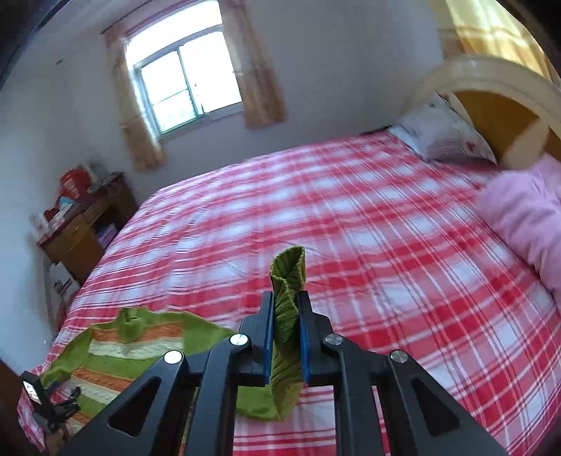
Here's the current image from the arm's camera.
> Pixel (141,189) or the plaid bed at (351,218), farther from camera? Reply in plain English.
It's pixel (141,189).
> Pixel (326,292) or pixel (416,131), farther from camera? Reply in plain English.
It's pixel (416,131).
> Pixel (187,114) or pixel (141,364), farther from camera? Reply in plain English.
It's pixel (187,114).
> Pixel (295,352) or pixel (135,314), farther from camera? Reply in plain English.
It's pixel (135,314).
> Tell me how far it is between pixel (326,292) and the plaid bed at (351,218). In centimetres, please. Reply in plain English.
Around 23.5 centimeters.
> What's the 3D distance pixel (135,314) to pixel (416,131)? In centimetres, please. Reply in plain English.
I get 125.9 centimeters.
> How far is it from pixel (141,189) over to pixel (187,114)? In centimetres, please. Reply in plain English.
Just about 95.9 centimeters.
